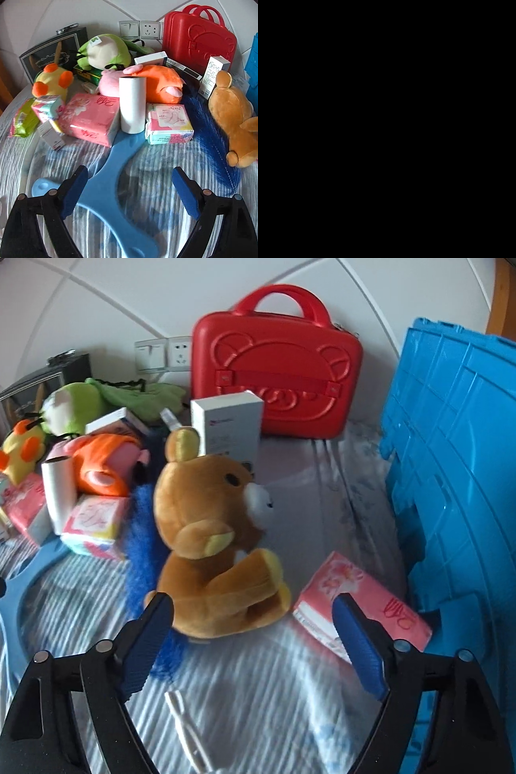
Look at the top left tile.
The estimated depth of the orange plush @ (159, 85) from the camera is 19.5 centimeters.
The estimated depth of the surface at (168, 43) from the camera is 31.8 centimeters.
The estimated depth of the larger pink tissue pack @ (89, 119) from the camera is 20.1 centimeters.
The estimated depth of the surface at (117, 102) from the camera is 21.9 centimeters.
The estimated depth of the white roll @ (132, 105) from the camera is 19.5 centimeters.
The estimated depth of the surface at (140, 232) from the camera is 13.0 centimeters.
The surface at (43, 154) lies at roughly 21.6 centimeters from the camera.
Measured from the camera, the surface at (198, 78) is 24.2 centimeters away.
